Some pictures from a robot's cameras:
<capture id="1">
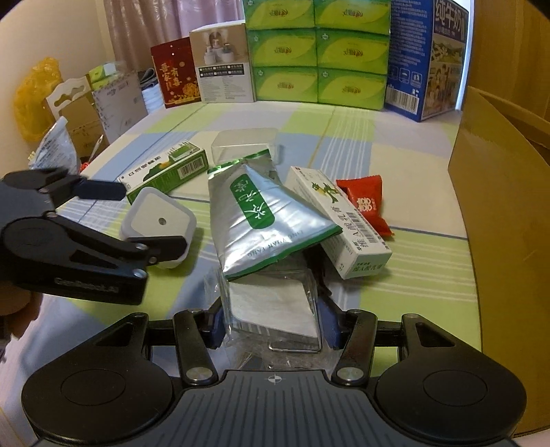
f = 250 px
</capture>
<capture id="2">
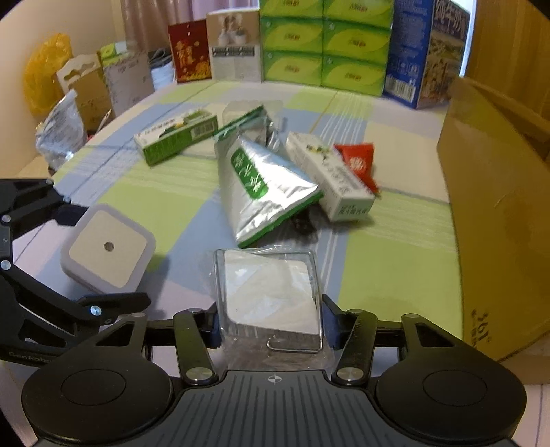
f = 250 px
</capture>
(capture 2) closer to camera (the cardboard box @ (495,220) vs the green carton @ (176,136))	The cardboard box.
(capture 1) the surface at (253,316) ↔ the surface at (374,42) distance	47.1 cm.
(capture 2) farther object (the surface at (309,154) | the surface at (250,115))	The surface at (250,115).
